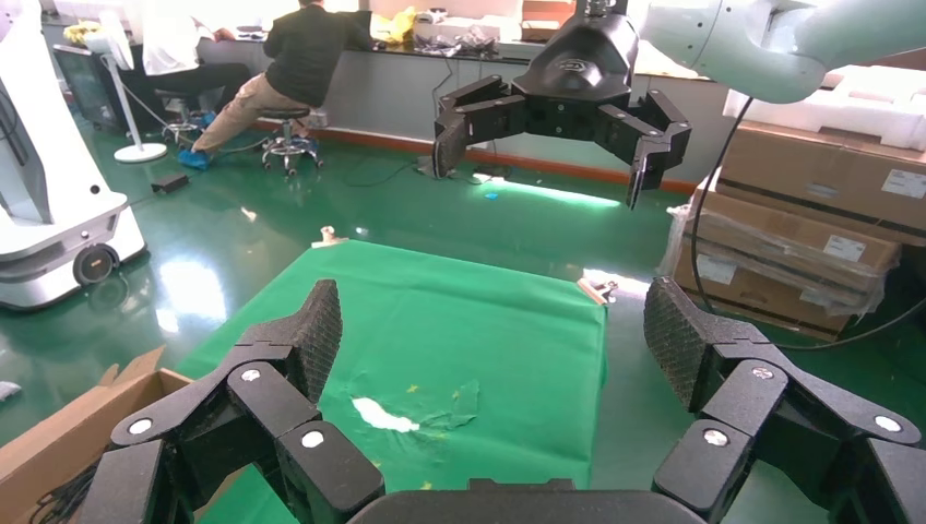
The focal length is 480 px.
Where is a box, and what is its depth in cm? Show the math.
Location: (831, 177)
Endpoints: (819, 220), (844, 132)
Span in pixels = √((844 − 819)² + (220 − 132)²) = 91 px
Physical span ≈ 30.9 cm
Depth = focal length × physical span / span in pixels = 480 × 30.9 / 91 = 163.0 cm
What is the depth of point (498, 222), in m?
2.719
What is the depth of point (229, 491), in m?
0.531
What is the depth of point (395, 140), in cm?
368.9
